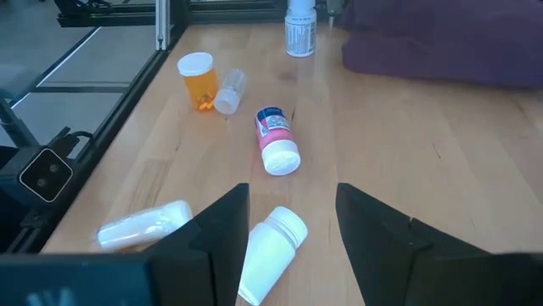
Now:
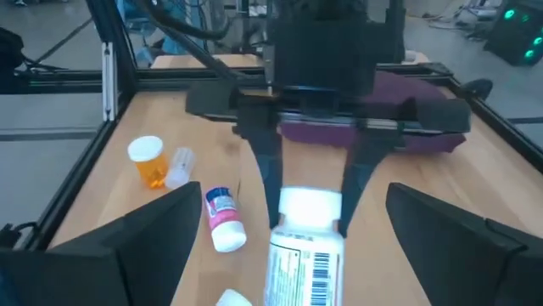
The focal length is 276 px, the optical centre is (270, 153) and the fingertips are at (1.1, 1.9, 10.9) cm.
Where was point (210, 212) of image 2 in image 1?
[262, 131]
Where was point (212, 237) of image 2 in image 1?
[262, 157]
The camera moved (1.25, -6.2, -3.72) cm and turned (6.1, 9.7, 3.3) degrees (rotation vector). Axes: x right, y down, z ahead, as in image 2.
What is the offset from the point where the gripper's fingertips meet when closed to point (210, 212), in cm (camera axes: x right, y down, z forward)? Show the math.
Same point in image 1: (262, 131)
Lens distortion: small
Without the rotation = (262, 131) rotated by (-6.1, -9.7, -3.3) degrees = (214, 162)
Shift in y = 162 - 212 = -50 px
Pixels from centre = 162 - 153 = 9 px
Depth = (focal length · move down - pixels from centre · move ahead) / shift = (276 · (-6.2) - 9 · (-3.72)) / (-50) = (-1711.2 - (-33.48)) / (-50) = -1677.72 / (-50) = 33.6 cm
Right of the camera = (x - centre x) · depth / focal length = (210 - 270) · 33.6 / 276 = -7.3 cm
Down from the camera = (y - centre y) · depth / focal length = (212 - 153) · 33.6 / 276 = 7.2 cm
Offset = (right, down, depth) - fingertips = (-7.3, 7.2, 33.6) - (1.1, 1.9, 10.9) = (-8.4, 5.3, 22.7) cm
If I closed now, would that point be between the fingertips? no
